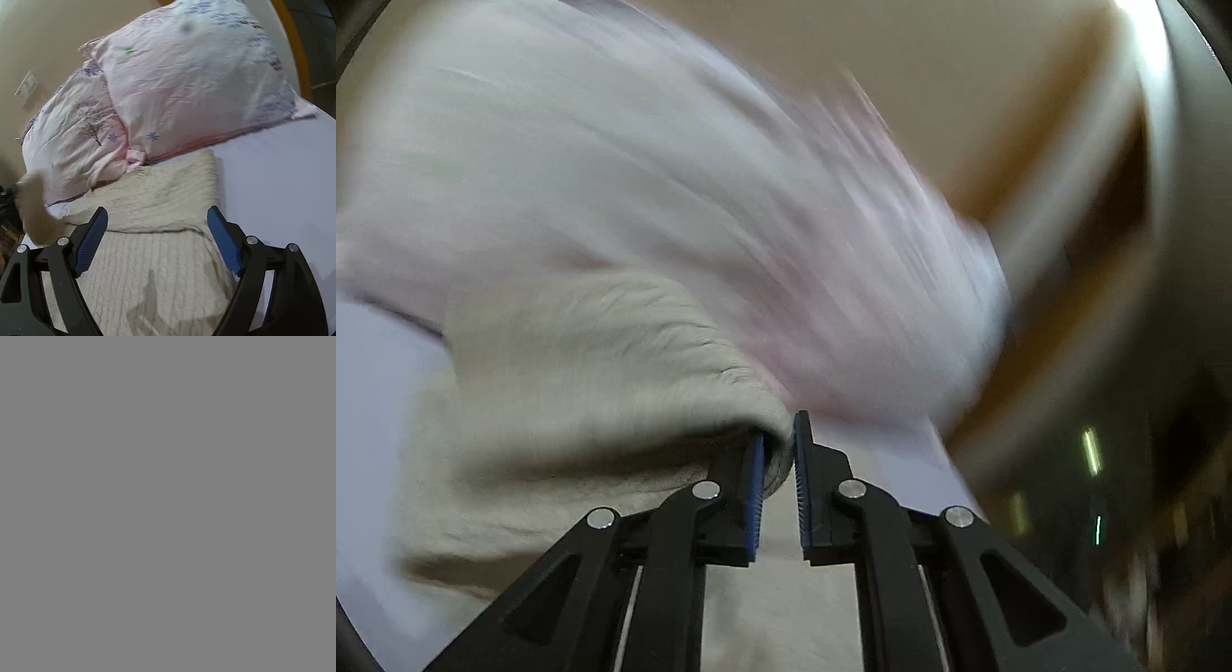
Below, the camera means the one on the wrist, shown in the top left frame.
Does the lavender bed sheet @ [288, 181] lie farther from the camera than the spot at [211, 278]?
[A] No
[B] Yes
[B] Yes

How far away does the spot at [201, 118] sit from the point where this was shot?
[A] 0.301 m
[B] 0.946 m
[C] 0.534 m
[A] 0.301 m

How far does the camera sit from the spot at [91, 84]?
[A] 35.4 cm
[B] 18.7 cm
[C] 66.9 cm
[A] 35.4 cm

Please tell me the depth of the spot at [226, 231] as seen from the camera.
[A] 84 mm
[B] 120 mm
[A] 84 mm

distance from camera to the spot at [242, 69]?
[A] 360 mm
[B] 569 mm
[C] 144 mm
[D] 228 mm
[D] 228 mm

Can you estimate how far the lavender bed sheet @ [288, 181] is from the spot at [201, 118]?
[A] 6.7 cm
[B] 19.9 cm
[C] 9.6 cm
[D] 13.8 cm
[B] 19.9 cm

